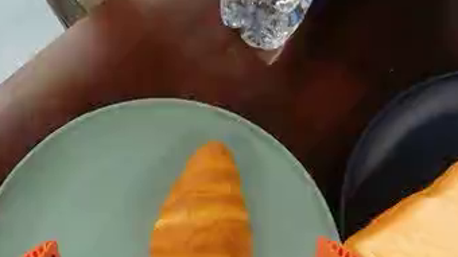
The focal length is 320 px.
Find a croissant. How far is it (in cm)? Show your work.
Location: (200, 234)
Edges: (150, 252), (251, 252)
Span in pixels = 251 - 150 = 101 px
True span ≈ 6.4 cm
Distance from the camera = focal length * true span / span in pixels = 320 * 6.4 / 101 = 20.3 cm
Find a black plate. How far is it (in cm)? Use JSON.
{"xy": [422, 133], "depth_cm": 25.2}
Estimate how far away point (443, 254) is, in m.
0.201
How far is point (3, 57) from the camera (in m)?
1.077
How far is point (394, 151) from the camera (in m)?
0.248
